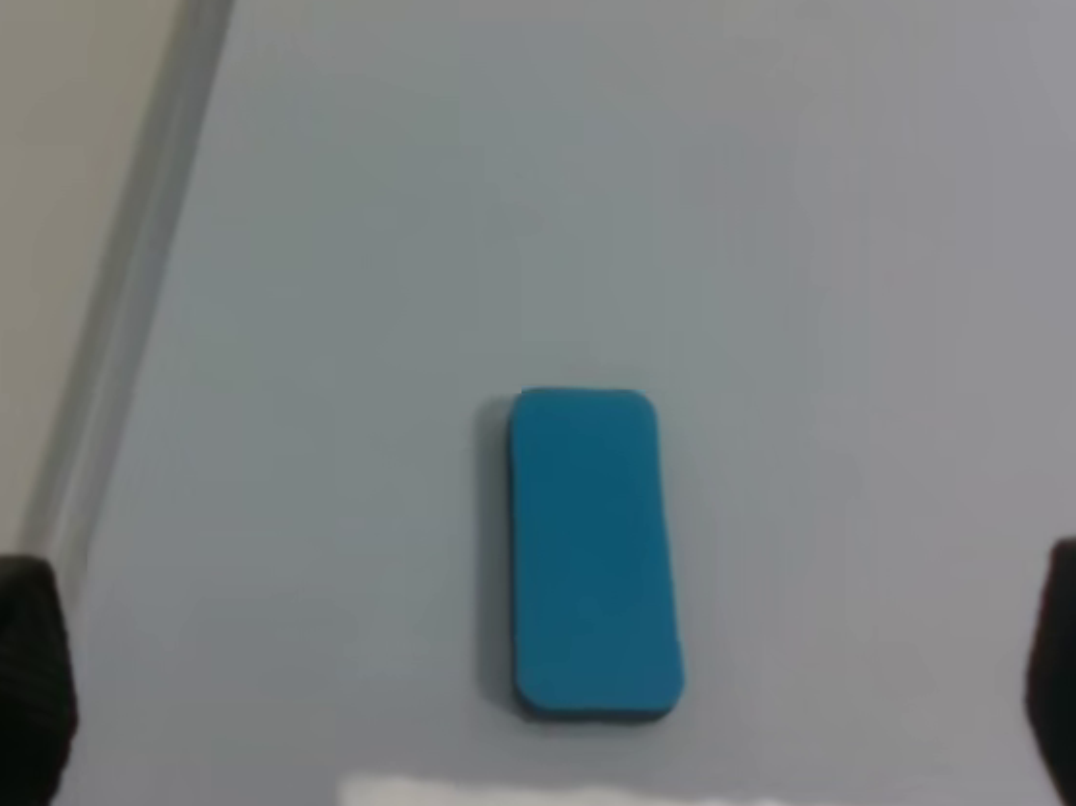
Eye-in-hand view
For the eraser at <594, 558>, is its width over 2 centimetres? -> Yes
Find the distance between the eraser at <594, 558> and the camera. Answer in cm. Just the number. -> 34
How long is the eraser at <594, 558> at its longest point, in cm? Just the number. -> 10
